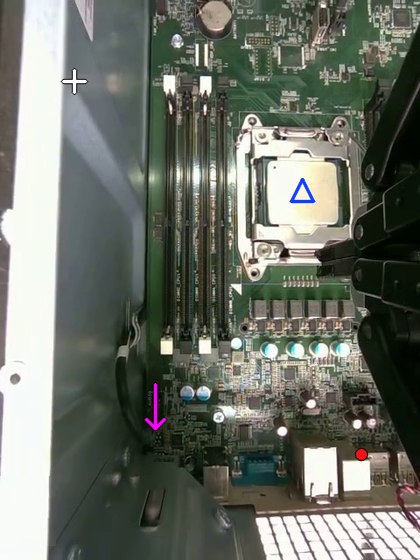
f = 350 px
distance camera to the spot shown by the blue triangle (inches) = 8.1
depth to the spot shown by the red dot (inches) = 7.2
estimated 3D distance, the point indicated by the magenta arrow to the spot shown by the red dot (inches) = 4.5
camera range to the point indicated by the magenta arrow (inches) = 7.8
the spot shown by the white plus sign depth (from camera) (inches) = 3.6
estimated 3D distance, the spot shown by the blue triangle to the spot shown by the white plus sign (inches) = 5.7
